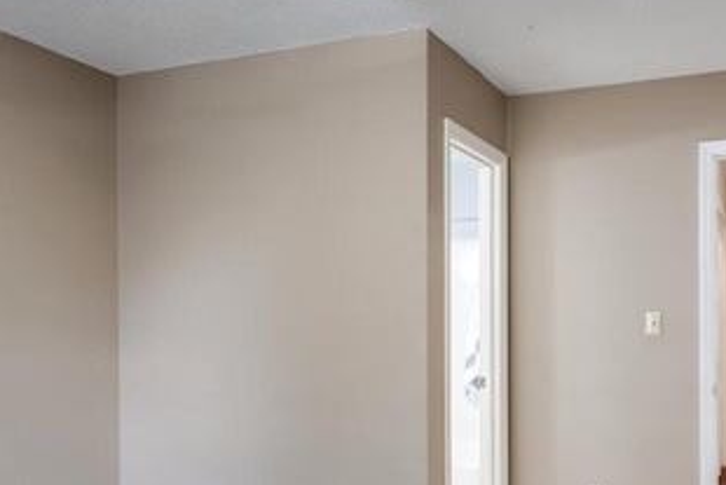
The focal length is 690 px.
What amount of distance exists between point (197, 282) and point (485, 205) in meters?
1.47

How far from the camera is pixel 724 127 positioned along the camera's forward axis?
10.3ft

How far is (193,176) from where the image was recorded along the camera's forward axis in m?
3.58

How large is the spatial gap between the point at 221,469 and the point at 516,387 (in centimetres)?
151

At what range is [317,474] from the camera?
3.07 m

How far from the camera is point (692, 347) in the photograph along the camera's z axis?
10.1ft

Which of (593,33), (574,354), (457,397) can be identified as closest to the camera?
(593,33)

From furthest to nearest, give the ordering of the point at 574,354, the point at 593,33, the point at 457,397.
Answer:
1. the point at 457,397
2. the point at 574,354
3. the point at 593,33

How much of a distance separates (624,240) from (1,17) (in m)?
2.86

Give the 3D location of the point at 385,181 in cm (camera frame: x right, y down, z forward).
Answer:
(11, -25, 301)

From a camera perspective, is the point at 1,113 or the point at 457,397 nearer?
the point at 1,113

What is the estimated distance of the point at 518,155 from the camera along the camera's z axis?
12.1ft

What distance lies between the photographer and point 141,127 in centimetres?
377

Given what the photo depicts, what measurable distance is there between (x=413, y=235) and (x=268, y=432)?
115 centimetres

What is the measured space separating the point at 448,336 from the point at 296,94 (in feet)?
4.20

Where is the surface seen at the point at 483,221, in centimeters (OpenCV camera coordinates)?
(64, -11, 361)

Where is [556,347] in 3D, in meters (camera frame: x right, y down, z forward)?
(1.01, 0.55, 3.45)

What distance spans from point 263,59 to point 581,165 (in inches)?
63.4

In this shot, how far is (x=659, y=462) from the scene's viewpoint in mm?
3116

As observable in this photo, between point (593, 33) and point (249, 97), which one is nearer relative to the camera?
point (593, 33)

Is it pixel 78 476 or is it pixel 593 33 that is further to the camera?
pixel 78 476

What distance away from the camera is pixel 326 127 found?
3.20m

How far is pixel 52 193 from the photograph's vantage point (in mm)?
3534
